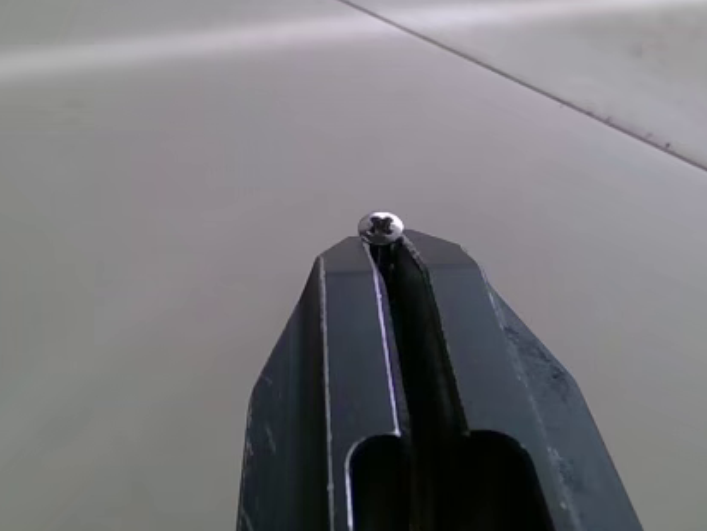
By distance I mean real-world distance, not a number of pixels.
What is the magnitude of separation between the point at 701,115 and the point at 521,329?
156mm

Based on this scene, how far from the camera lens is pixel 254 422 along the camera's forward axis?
6.6 cm

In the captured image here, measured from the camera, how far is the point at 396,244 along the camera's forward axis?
3.57 inches

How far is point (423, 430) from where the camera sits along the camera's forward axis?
0.224 feet

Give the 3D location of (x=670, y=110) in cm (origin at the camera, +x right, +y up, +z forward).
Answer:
(9.2, 4.5, 19.7)

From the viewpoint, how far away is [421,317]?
0.245 ft

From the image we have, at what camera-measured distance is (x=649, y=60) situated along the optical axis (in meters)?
0.21

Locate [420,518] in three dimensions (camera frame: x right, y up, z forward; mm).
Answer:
(7, -25, 69)

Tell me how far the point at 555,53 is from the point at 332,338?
6.78 inches

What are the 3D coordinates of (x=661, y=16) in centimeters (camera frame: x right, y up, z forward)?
(10.2, 8.3, 22.4)

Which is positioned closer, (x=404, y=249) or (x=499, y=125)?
(x=404, y=249)

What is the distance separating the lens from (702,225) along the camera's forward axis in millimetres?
172

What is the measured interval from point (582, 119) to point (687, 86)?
3.8 centimetres

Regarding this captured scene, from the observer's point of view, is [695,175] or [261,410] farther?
[695,175]

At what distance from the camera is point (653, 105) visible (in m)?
0.20

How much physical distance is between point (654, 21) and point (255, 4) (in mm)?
133

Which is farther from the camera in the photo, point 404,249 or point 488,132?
point 488,132

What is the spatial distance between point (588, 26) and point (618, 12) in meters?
0.01

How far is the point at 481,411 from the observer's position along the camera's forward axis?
63mm

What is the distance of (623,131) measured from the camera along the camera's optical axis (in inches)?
7.59
